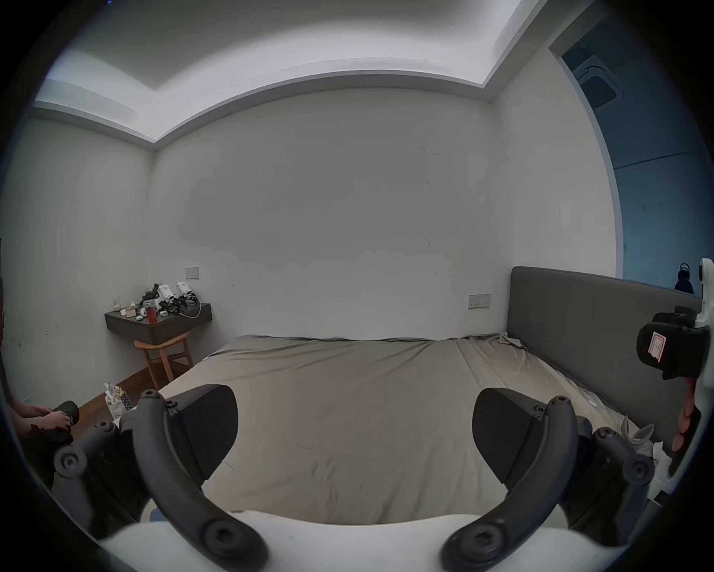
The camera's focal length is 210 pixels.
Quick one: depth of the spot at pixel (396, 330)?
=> 136.5 cm
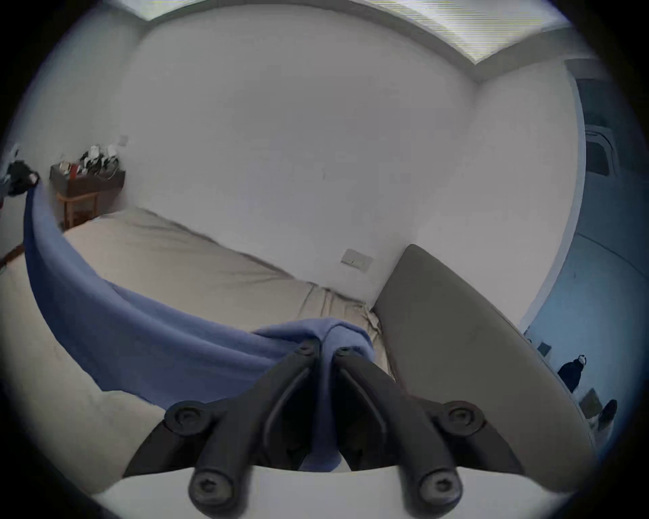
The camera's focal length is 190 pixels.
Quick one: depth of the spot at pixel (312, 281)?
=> 124.0 cm
